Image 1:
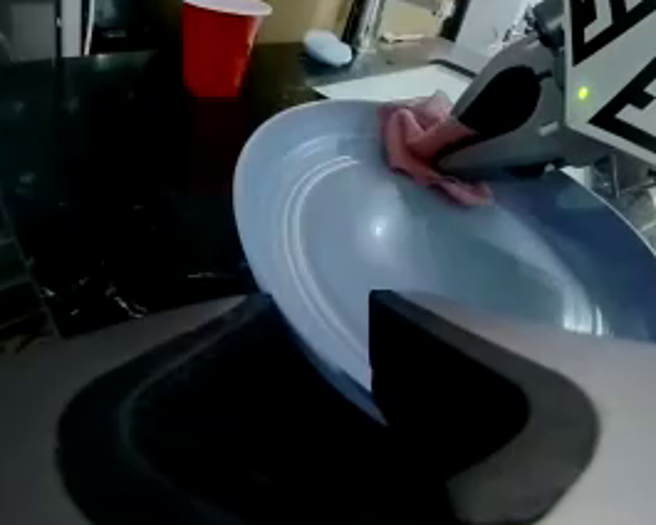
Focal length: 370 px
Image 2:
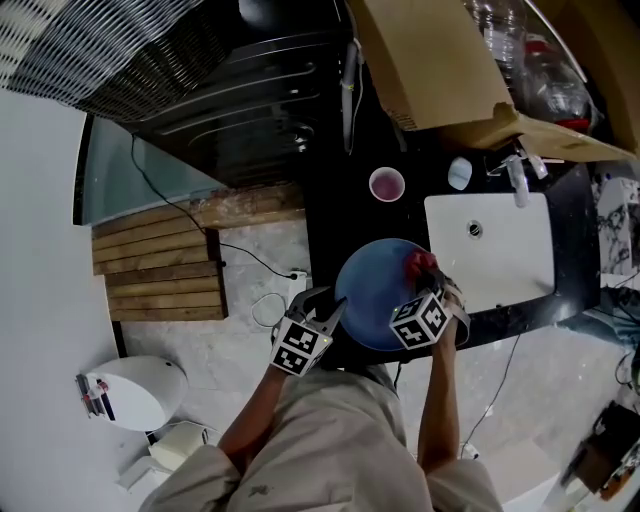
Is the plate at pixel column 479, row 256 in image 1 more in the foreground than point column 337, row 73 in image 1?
Yep
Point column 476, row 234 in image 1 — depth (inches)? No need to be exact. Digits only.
9
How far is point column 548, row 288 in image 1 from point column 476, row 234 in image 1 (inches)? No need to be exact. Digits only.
2
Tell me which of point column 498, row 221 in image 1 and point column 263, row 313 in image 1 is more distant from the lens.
point column 498, row 221 in image 1
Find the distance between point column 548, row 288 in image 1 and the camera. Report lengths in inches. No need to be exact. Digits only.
9
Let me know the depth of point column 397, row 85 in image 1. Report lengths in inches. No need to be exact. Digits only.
18
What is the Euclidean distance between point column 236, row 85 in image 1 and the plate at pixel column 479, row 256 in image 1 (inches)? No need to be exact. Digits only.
9
